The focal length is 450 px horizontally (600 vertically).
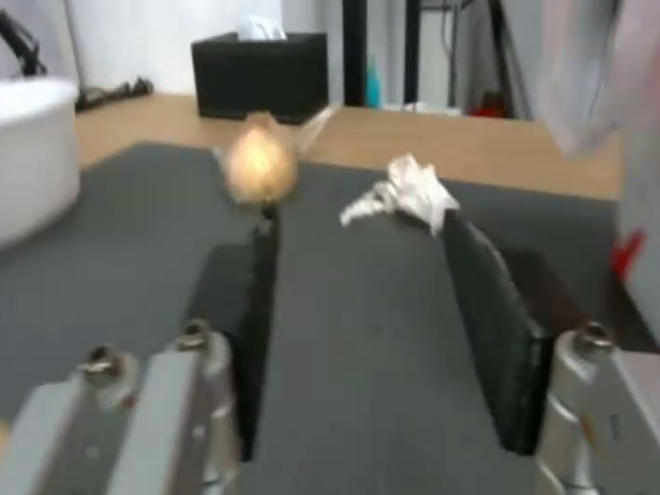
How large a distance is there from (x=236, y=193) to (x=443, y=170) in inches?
9.77

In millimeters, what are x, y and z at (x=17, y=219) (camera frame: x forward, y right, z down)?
(444, -311, -21)

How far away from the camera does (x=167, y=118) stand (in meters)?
0.80

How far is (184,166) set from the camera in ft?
1.99

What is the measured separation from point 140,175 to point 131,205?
85 millimetres

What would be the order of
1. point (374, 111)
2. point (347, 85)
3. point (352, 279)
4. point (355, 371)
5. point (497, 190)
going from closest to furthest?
point (355, 371) < point (352, 279) < point (497, 190) < point (374, 111) < point (347, 85)

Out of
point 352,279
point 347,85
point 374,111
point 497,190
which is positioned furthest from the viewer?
point 347,85

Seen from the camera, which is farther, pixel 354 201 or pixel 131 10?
pixel 131 10

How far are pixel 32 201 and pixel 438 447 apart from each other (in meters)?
0.43

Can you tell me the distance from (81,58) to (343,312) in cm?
98.3

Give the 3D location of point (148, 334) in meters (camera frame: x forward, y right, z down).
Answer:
(0.343, -0.138, 0.050)

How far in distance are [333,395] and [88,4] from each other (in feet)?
3.27

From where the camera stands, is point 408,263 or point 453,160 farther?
point 453,160

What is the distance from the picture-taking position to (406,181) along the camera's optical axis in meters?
0.44

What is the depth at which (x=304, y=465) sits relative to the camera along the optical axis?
25.4cm

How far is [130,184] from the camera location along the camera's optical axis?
56.5 centimetres

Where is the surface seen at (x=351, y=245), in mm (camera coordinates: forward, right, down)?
(424, 20, -2)

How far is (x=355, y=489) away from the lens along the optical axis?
24.1 centimetres

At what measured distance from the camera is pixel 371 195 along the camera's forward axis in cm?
47.8

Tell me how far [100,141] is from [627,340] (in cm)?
72.3

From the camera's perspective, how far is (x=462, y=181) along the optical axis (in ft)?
1.71

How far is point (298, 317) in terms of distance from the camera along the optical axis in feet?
1.15

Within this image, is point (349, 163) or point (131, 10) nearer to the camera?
point (349, 163)
